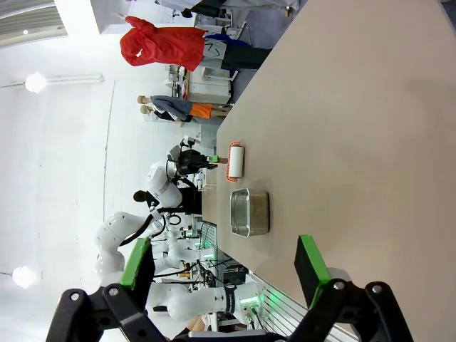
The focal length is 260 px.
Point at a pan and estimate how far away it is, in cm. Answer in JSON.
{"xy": [249, 211], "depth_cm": 59.4}
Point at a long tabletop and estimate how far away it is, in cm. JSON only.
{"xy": [357, 113], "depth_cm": 32.1}
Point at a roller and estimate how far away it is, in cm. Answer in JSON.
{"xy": [236, 162], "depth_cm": 83.8}
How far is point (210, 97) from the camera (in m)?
4.485
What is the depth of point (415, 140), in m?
0.225
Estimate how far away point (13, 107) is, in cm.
415.2
